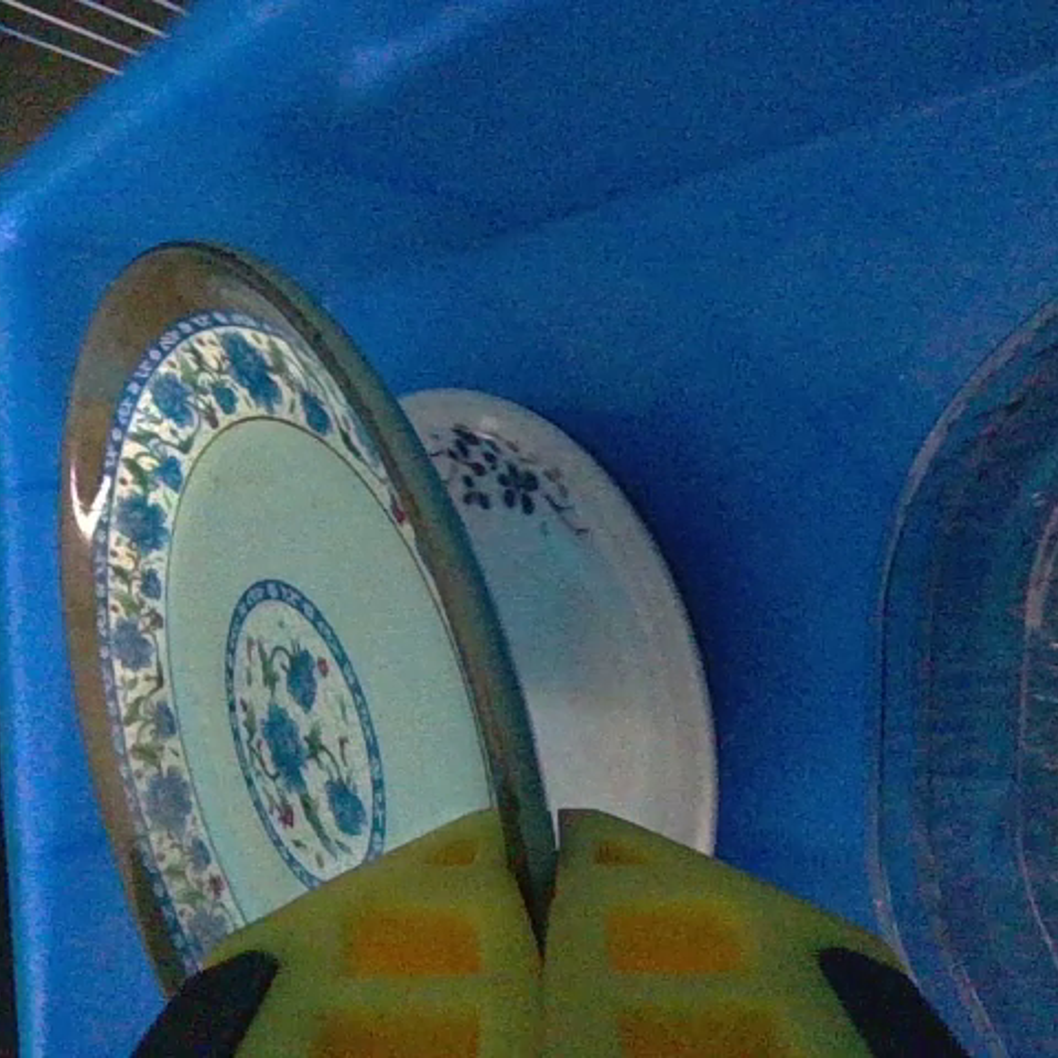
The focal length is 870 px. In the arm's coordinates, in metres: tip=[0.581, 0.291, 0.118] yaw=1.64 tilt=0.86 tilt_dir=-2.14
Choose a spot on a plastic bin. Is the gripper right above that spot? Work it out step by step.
Plastic bin: at (770, 241)
Going straight down, the gripper lands at: (866, 730)
Error right in the picture ≈ -0.017 m
Error up in the picture ≈ 0.092 m
Picture right, in the arm's axes = (cos(yaw), sin(yaw)) = (cos(1.64), sin(1.64)) = (-0.069, 0.998)
Picture up, in the arm's axes = (-sin(yaw), cos(yaw)) = (-0.998, -0.069)
Move = error right * picture right + error up * picture up = -0.017 * (-0.069, 0.998) + 0.092 * (-0.998, -0.069) = (-0.091, -0.023) m
Target = tip + move = (0.581, 0.291) + (-0.091, -0.023) = (0.490, 0.268) m
Length of the move = sqrt((-0.091)^2 + (-0.023)^2) = 0.094 m
Lined up (within 0.02 m)? 0.094 >= 0.02, so no
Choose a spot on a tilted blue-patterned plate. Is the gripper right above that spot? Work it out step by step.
Tilted blue-patterned plate: at (265, 686)
Going straight down, the gripper lands at: (866, 730)
Error right in the picture ≈ -0.075 m
Error up in the picture ≈ 0.009 m
Picture right, in the arm's axes = (cos(yaw), sin(yaw)) = (cos(1.64), sin(1.64)) = (-0.069, 0.998)
Picture up, in the arm's axes = (-sin(yaw), cos(yaw)) = (-0.998, -0.069)
Move = error right * picture right + error up * picture up = -0.075 * (-0.069, 0.998) + 0.009 * (-0.998, -0.069) = (-0.004, -0.075) m
Target = tip + move = (0.581, 0.291) + (-0.004, -0.075) = (0.577, 0.216) m
Length of the move = sqrt((-0.004)^2 + (-0.075)^2) = 0.075 m
Lined up (within 0.02 m)? 0.075 >= 0.02, so no
